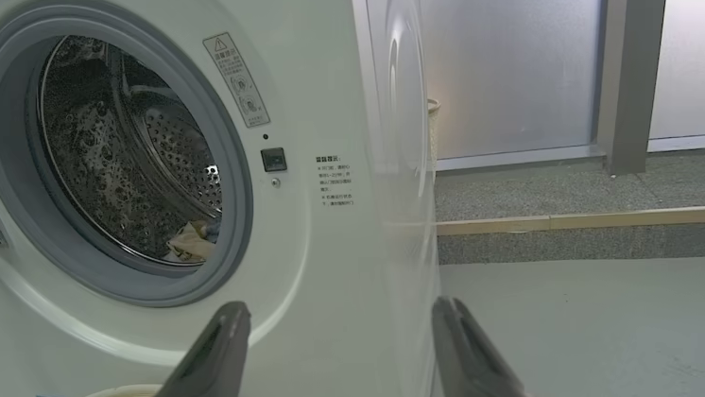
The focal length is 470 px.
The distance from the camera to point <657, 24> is 42.6 inches.
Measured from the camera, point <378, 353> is 19.4 inches away.
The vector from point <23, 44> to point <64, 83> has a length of 7.2 inches.
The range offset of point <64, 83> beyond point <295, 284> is 5.7 inches.
